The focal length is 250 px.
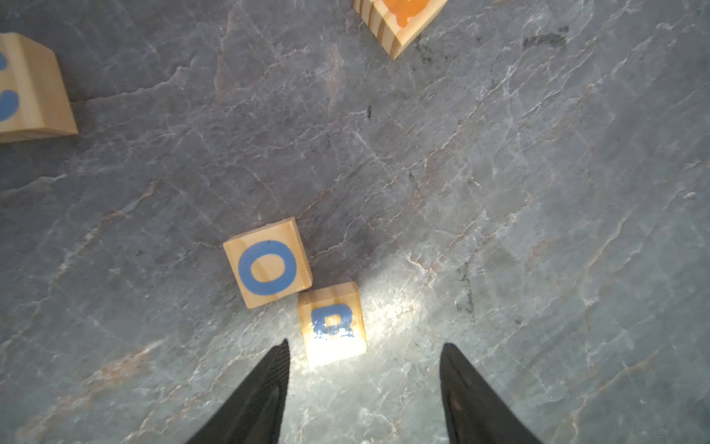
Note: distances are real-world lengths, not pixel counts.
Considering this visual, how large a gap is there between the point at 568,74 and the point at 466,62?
6.1cm

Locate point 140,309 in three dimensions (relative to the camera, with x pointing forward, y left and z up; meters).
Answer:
(0.114, 0.100, -0.039)

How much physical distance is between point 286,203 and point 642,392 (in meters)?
0.277

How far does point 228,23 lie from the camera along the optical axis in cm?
10.6

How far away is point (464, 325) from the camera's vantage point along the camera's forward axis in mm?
145

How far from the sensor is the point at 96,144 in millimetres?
103

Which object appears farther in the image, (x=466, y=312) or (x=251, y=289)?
(x=466, y=312)

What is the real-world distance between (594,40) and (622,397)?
22.1cm

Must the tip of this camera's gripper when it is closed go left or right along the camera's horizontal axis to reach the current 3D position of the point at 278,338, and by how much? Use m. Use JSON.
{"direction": "left", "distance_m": 0.040}

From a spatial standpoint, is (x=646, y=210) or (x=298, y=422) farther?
(x=646, y=210)

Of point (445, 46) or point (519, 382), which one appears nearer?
point (445, 46)

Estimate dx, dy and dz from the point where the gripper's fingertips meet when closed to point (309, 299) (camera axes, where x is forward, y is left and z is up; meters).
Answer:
(0.024, 0.023, 0.015)

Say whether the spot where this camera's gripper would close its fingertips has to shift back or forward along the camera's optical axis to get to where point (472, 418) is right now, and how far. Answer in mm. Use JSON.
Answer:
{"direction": "back", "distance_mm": 25}

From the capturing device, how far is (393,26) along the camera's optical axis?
0.342ft

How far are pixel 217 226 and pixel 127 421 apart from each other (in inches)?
3.96

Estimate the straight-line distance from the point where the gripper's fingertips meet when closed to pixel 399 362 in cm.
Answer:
5.8

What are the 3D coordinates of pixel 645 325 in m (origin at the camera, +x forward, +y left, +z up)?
(0.170, -0.199, -0.068)

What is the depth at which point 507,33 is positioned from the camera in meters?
0.127

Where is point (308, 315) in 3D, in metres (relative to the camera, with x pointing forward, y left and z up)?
(0.115, 0.022, -0.042)

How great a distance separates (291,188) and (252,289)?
0.046 metres

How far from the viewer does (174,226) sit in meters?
0.112

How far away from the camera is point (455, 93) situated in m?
0.127

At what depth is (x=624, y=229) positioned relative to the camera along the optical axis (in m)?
0.156

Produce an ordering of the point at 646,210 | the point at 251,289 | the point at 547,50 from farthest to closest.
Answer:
the point at 646,210
the point at 547,50
the point at 251,289

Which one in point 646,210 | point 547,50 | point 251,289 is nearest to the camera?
point 251,289

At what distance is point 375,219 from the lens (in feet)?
0.421

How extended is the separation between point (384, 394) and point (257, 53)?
0.175 metres
